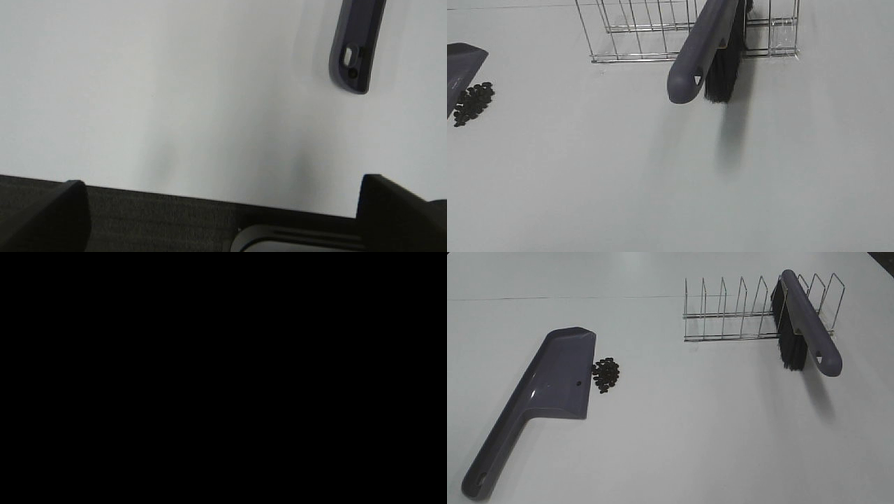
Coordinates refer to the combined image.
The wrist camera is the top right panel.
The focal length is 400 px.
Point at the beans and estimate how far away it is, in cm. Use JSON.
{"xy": [473, 102], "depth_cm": 54.8}
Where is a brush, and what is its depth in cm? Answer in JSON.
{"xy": [702, 49], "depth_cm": 35.4}
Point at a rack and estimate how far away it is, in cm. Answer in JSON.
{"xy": [630, 31], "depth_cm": 63.0}
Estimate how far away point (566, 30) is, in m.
0.65
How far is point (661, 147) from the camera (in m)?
0.47
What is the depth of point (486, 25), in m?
0.68
